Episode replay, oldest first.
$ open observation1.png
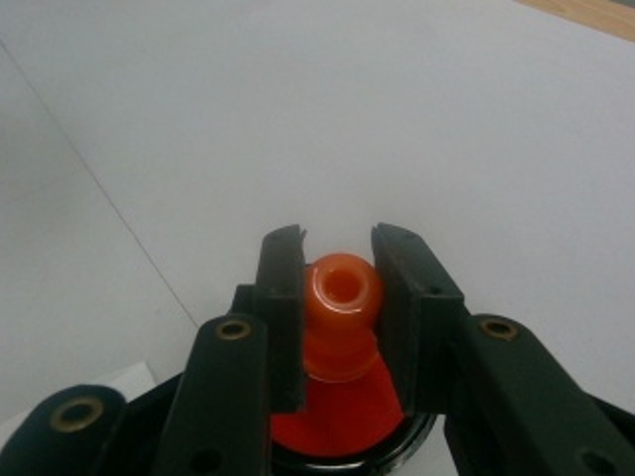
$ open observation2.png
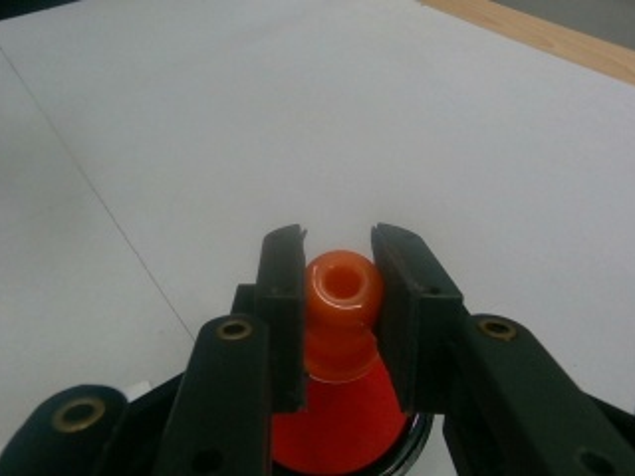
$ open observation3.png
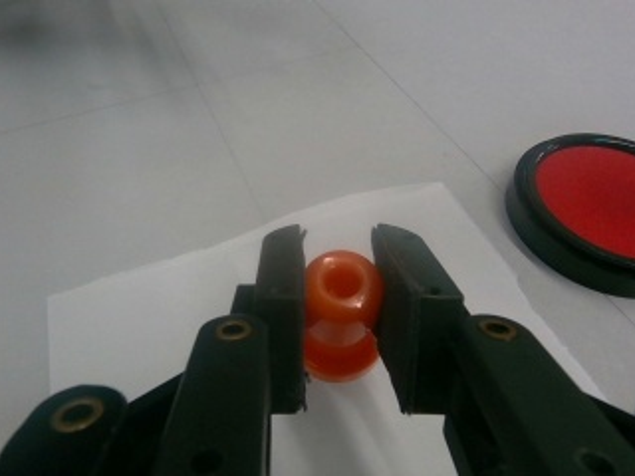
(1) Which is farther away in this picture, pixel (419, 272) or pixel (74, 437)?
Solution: Pixel (419, 272)
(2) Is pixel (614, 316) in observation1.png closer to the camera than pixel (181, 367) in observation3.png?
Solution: Nope
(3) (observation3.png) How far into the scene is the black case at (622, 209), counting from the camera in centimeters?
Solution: Approx. 15.3 centimetres
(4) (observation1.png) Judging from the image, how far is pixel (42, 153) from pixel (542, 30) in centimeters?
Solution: Approx. 29.8 centimetres
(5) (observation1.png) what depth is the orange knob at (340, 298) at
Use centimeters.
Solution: Approx. 9.3 centimetres
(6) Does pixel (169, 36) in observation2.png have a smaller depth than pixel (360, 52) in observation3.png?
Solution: Nope
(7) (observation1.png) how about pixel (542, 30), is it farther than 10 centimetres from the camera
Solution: Yep
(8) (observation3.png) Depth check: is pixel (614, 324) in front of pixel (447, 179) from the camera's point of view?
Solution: Yep
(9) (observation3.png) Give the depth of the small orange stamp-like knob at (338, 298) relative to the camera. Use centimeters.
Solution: Approx. 7.9 centimetres
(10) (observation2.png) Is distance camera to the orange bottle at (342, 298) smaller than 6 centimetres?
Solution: Nope
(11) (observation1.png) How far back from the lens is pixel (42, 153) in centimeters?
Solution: Approx. 20.5 centimetres
